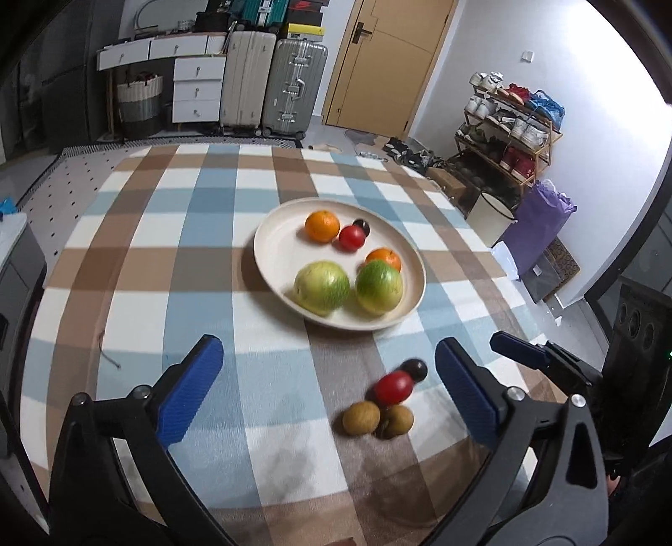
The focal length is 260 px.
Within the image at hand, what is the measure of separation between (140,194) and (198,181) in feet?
0.311

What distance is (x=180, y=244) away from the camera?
10.28 inches

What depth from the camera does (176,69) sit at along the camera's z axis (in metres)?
1.068

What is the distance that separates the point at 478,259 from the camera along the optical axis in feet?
1.324

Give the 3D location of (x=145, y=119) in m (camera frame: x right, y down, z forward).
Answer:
(-1.249, -0.980, 1.216)

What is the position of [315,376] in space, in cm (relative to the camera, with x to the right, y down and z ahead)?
(-1.1, 9.6, 20.3)

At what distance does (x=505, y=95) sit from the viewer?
1.030 metres

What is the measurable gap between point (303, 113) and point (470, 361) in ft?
6.045

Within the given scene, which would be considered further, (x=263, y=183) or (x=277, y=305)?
(x=263, y=183)

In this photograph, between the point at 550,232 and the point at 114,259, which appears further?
the point at 550,232

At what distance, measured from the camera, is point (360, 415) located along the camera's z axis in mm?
165

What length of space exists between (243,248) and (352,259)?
0.129 meters

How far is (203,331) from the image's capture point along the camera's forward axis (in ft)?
0.664

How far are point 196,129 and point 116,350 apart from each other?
5.991 ft

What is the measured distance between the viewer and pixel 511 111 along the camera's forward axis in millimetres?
1129

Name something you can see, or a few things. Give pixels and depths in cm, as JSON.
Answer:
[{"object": "dark fruit", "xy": [416, 371], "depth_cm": 20.6}, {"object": "loose red tomato", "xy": [393, 389], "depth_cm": 18.6}, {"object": "purple bag", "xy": [542, 223], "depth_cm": 99.5}, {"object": "white bin", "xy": [489, 212], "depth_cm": 112.3}, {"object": "dark plum", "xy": [362, 226], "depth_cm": 33.0}, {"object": "shoe rack", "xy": [513, 122], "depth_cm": 105.9}]

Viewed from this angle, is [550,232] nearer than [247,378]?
No

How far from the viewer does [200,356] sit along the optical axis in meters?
0.091
